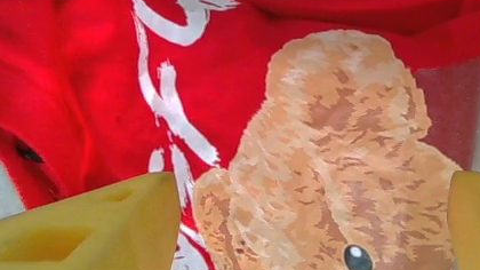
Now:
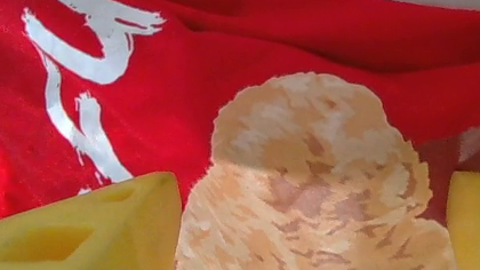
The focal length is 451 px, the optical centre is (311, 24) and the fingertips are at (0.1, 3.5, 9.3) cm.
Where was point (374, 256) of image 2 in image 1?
[385, 163]
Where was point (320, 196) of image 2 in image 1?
[346, 113]
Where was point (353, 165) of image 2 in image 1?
[370, 88]
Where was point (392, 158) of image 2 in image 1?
[397, 82]
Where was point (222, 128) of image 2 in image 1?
[274, 69]
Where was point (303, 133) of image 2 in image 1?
[333, 68]
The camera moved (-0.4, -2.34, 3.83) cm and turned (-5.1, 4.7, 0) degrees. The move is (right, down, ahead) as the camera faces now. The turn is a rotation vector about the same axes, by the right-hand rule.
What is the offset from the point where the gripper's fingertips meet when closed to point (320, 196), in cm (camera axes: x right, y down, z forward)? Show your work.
In image 1: (346, 113)
Lens distortion: small
With the camera's turn undone = (346, 113) rotated by (5.1, -4.7, 0) degrees = (309, 72)
Shift in y = 72 − 196 = -124 px
Pixels from centre = 72 − 24 = 48 px
Depth = (focal length × move down − pixels from centre × move ahead) / shift = (451 × (-2.34) − 48 × 3.83) / (-124) = (-1055.34 − 183.84) / (-124) = -1239.18 / (-124) = 10.0 cm
Right of the camera = (x − centre x) × depth / focal length = (320 − 311) × 10.0 / 451 = 0.2 cm
Down from the camera = (y − centre y) × depth / focal length = (196 − 24) × 10.0 / 451 = 3.8 cm
From the fingertips = (right, down, depth) − fingertips = (0.2, 3.8, 10.0) − (0.1, 3.5, 9.3) = (0.1, 0.3, 0.7) cm
Between the fingers? yes
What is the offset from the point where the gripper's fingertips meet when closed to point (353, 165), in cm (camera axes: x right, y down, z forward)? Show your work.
In image 1: (370, 88)
Lens distortion: small
With the camera's turn undone = (370, 88) rotated by (5.1, -4.7, 0) degrees = (332, 47)
Shift in y = 47 − 165 = -118 px
Pixels from centre = 47 − 24 = 23 px
Depth = (focal length × move down − pixels from centre × move ahead) / shift = (451 × (-2.34) − 23 × 3.83) / (-118) = (-1055.34 − 88.09) / (-118) = -1143.43 / (-118) = 9.7 cm
Right of the camera = (x − centre x) × depth / focal length = (353 − 311) × 9.7 / 451 = 0.9 cm
Down from the camera = (y − centre y) × depth / focal length = (165 − 24) × 9.7 / 451 = 3.0 cm
From the fingertips = (right, down, depth) − fingertips = (0.9, 3.0, 9.7) − (0.1, 3.5, 9.3) = (0.8, -0.5, 0.4) cm
Between the fingers? maybe
